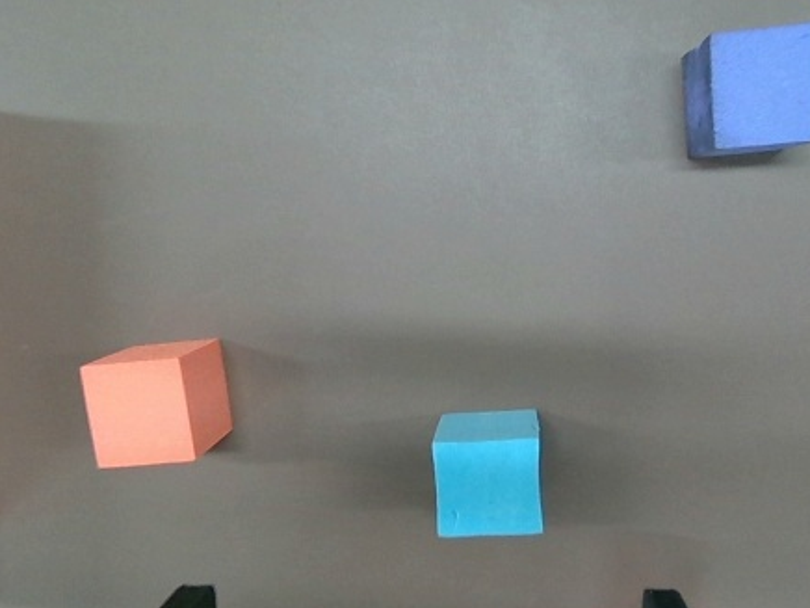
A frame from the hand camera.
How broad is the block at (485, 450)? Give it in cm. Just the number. 5.8
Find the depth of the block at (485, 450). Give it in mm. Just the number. 410
